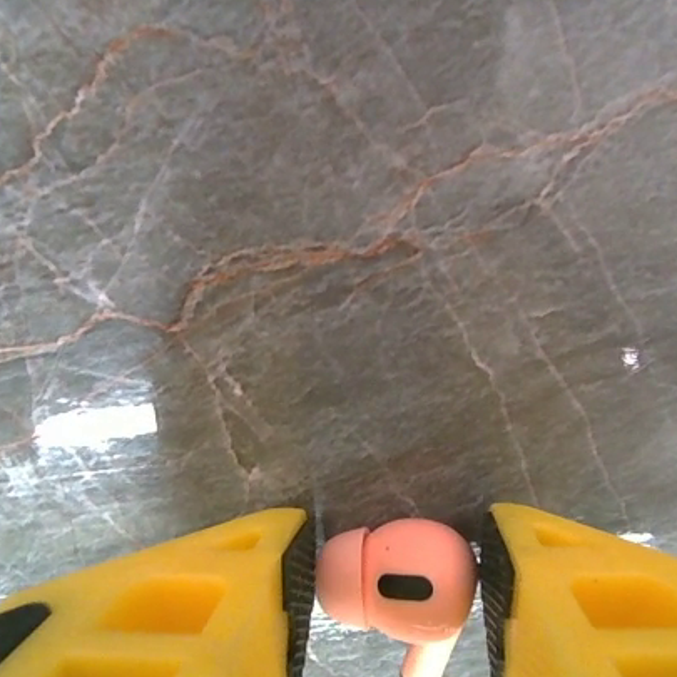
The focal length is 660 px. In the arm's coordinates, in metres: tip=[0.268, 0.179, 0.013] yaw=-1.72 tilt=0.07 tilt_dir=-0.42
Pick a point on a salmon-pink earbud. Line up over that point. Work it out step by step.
Salmon-pink earbud: at (398, 574)
Where the gripper would land: (398, 532)
Gap right in the image ≈ 0.000 m
Gap up in the image ≈ 0.000 m
Image right, in the arm's axes = (cos(yaw), sin(yaw)) = (cos(-1.72), sin(-1.72)) = (-0.149, -0.989)
Image up, in the arm's axes = (-sin(yaw), cos(yaw)) = (0.989, -0.149)
Move = gap right · image right + gap up · image up = 0.000 · (-0.149, -0.989) + 0.000 · (0.989, -0.149) = (0.000, 0.000) m
Target = tip + move = (0.268, 0.179) + (0.000, 0.000) = (0.268, 0.179) m
Distance to move = √(0.000² + 0.000²) = 0.000 m
Already lined up (within 0.02 m)? 0.000 < 0.02, so yes
